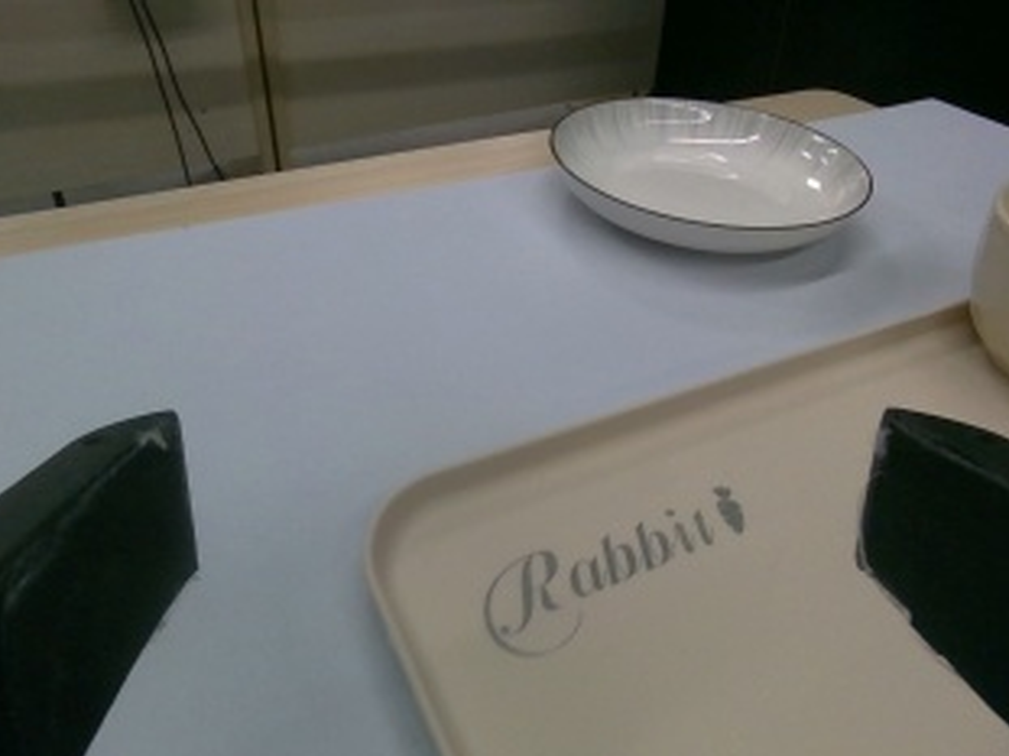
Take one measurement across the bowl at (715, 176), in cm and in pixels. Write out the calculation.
True size ≈ 17.0 cm
Edge pixels: (553, 151), (863, 202)
Apparent size = √((863 − 553)² + (202 − 151)²) = 314 px
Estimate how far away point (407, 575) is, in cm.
21.9
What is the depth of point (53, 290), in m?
0.337
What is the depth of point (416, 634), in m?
0.205
